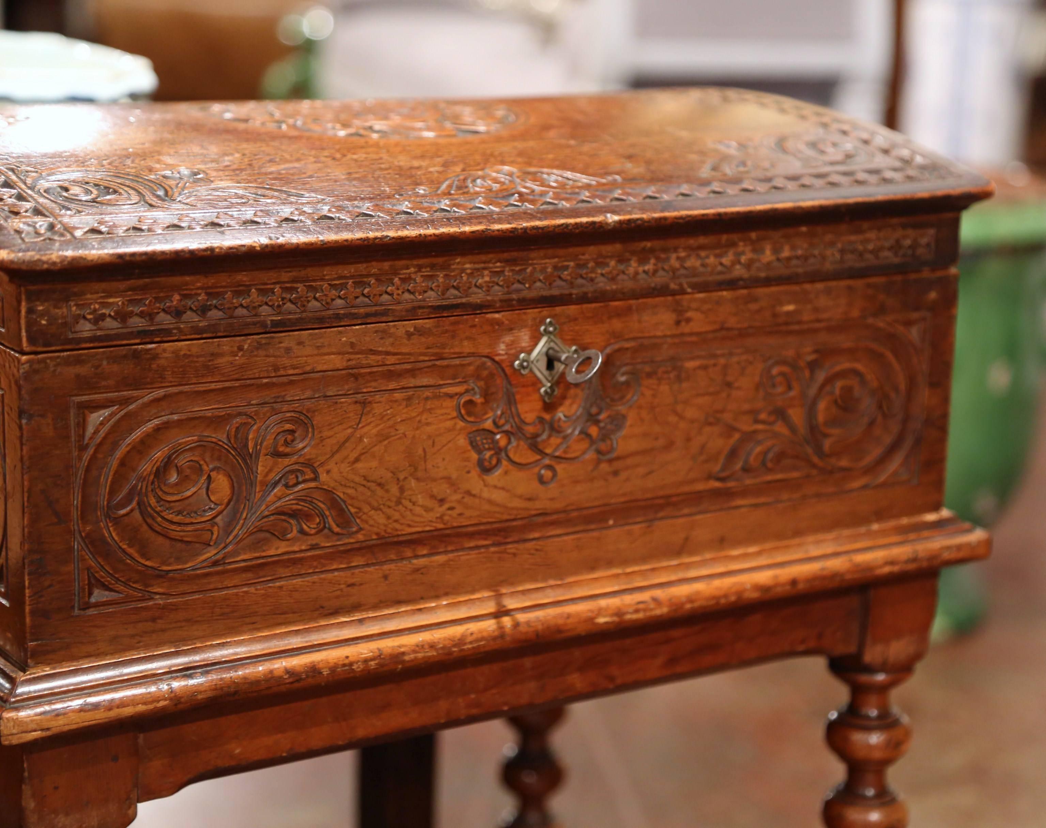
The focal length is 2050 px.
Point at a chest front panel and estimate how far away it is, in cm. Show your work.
Position in the image: (467, 456)
Edges: (28, 512), (944, 387)
Size in pixels = √((944 - 28)² + (512 - 387)²) = 924 px
Physical size ≈ 59.8 cm
Distance = focal length · physical size / size in pixels = 2050 · 59.8 / 924 = 132.7 cm
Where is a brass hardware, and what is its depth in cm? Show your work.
Position in the image: (557, 362)
Edges: (519, 358), (601, 364)
Size in pixels = √((601 - 519)² + (364 - 358)²) = 82 px
Physical size ≈ 5.4 cm
Distance = focal length · physical size / size in pixels = 2050 · 5.4 / 82 = 135.0 cm
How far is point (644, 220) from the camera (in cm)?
133.0
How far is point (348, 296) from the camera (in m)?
1.263
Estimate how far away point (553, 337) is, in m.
1.340
